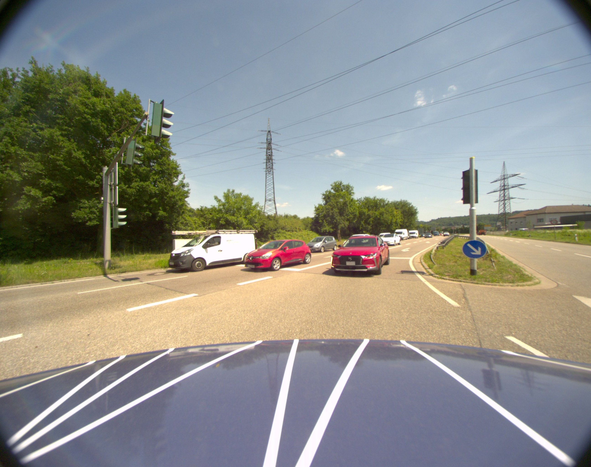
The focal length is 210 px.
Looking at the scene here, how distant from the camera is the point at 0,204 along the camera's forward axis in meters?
12.6

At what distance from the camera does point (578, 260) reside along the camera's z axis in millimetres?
11448

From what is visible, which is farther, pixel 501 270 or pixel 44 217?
pixel 44 217

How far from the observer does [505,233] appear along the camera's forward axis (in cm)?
7633

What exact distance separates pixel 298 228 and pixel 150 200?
3073 cm

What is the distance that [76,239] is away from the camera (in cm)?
1873

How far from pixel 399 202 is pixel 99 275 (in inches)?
3128

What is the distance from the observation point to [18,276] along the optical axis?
9007 millimetres

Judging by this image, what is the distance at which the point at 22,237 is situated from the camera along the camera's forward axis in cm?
1423

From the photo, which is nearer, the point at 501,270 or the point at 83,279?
the point at 501,270

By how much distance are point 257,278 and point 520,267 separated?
11.6 metres

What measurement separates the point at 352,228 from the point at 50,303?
5877 cm

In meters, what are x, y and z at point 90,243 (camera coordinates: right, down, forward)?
(-19.70, 0.74, 19.84)

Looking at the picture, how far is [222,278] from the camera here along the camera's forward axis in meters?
9.02

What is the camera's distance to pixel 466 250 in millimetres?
6564

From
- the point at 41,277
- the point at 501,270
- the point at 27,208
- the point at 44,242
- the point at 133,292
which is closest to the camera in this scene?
the point at 133,292

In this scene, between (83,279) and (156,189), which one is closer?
(83,279)

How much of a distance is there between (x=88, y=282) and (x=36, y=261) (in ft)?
33.8

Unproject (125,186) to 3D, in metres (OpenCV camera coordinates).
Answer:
(-12.70, -3.66, 15.41)

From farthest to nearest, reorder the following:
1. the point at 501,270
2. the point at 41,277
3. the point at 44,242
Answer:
the point at 44,242 → the point at 41,277 → the point at 501,270

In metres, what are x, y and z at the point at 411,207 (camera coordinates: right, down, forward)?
(39.56, -9.63, 71.45)

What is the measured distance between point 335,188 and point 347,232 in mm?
19527

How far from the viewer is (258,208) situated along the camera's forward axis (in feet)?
103
